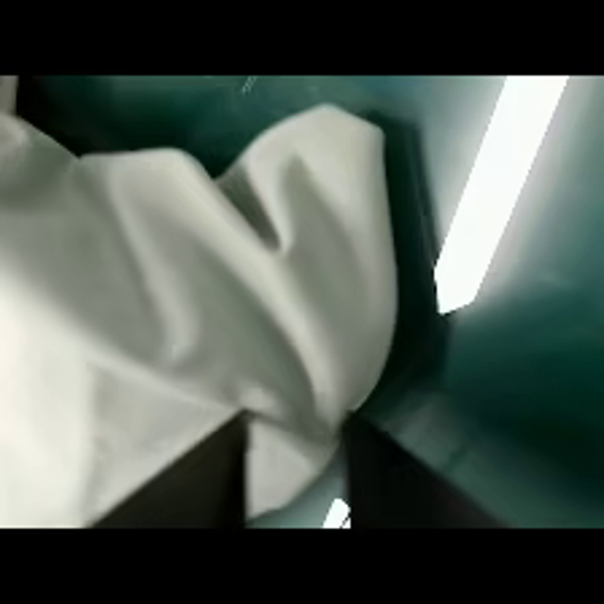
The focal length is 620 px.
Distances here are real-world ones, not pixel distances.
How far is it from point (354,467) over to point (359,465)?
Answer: 0.4 cm
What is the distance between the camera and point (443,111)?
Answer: 15.6 cm
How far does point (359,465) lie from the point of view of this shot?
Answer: 13.6 cm
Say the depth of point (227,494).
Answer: 13.5 cm
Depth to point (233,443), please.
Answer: 14.5 cm
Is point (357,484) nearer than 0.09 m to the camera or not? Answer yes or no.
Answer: no
